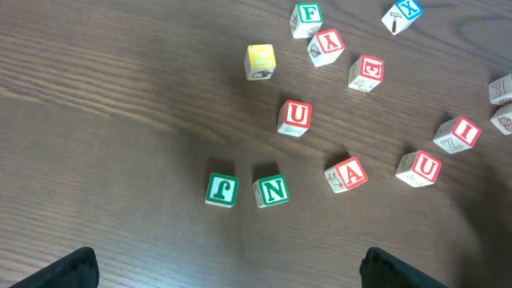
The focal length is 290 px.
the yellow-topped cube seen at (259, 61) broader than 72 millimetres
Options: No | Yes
No
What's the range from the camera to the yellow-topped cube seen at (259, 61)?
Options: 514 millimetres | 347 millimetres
347 millimetres
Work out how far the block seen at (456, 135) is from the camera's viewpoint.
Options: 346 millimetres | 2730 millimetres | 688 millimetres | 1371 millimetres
346 millimetres
